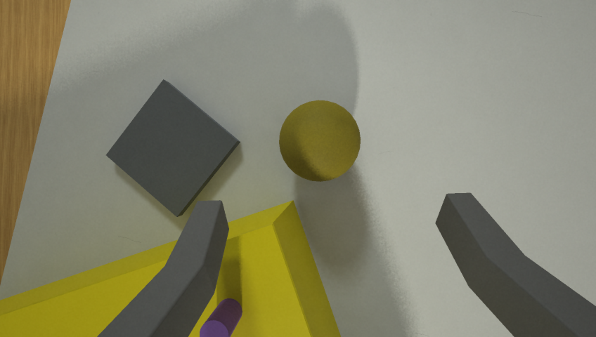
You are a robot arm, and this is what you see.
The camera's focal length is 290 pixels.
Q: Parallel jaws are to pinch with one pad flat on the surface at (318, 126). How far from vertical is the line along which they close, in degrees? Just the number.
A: 14
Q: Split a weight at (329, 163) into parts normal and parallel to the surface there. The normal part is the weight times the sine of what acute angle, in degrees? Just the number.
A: 53
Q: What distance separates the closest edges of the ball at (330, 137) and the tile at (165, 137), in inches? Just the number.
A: 1.1
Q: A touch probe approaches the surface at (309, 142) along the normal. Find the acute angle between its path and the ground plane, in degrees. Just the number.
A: 78
